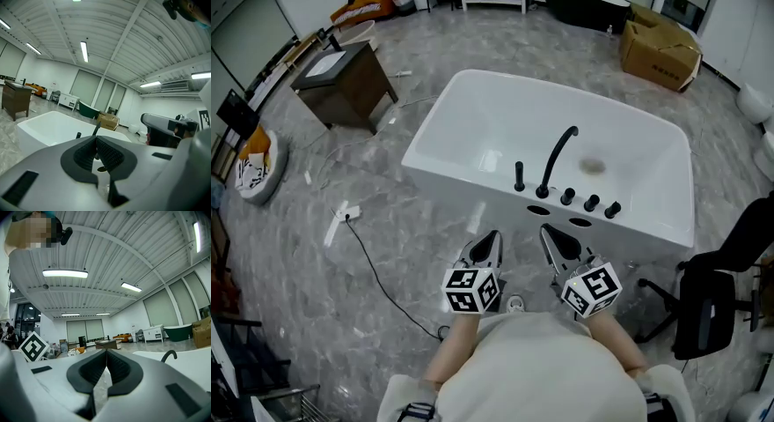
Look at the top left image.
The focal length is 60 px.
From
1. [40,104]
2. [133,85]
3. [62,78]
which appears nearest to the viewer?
[40,104]

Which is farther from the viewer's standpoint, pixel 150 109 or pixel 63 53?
pixel 150 109

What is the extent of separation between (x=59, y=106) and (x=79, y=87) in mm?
1676

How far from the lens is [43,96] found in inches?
101.83

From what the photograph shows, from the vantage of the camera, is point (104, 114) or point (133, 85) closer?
point (104, 114)

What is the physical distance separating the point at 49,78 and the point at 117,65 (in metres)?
4.297

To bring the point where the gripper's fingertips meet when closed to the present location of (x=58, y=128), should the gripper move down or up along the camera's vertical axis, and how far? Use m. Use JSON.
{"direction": "down", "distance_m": 0.365}

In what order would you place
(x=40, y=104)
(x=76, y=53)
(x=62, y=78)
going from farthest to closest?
1. (x=62, y=78)
2. (x=76, y=53)
3. (x=40, y=104)

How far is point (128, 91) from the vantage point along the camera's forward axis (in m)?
4.263

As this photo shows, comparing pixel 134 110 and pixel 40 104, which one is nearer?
pixel 40 104

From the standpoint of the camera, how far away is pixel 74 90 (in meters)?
3.549

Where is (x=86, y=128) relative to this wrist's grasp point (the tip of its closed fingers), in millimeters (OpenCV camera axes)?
(-331, 364, 941)

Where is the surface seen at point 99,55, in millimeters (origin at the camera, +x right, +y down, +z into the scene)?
(-200, -2174, 2296)

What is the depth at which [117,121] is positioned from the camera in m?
2.648

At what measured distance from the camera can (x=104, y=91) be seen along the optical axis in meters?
3.976

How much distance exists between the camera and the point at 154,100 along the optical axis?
3.558m

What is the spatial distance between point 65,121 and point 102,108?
3.158 meters

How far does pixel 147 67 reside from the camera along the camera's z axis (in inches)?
79.37

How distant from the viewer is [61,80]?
3.222m

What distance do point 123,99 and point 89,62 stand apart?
10.198 ft

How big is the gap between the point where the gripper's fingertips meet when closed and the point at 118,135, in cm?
126.9

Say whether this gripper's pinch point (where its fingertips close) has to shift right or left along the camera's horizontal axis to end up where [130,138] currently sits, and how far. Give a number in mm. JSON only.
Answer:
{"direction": "right", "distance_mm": 1235}

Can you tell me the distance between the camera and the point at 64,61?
9.607 feet

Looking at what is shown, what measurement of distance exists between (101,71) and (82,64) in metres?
1.255

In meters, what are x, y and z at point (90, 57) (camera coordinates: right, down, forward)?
(-0.674, -2.356, 2.565)

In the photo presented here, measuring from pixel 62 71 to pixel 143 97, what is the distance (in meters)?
6.143

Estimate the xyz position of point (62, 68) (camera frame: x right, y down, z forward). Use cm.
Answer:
(-271.3, -248.3, 313.4)
